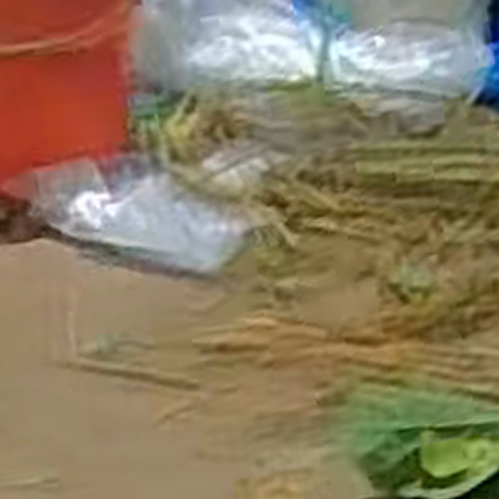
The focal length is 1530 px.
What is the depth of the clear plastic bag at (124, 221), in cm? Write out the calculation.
Edge pixels: (32, 175), (244, 244)
True size ≈ 24.5 cm
Size in the image = sqrt((244 - 32)^2 + (244 - 175)^2) = 223 px
Depth = focal length * true size / size in the image = 1530 * 24.5 / 223 = 168.1 cm
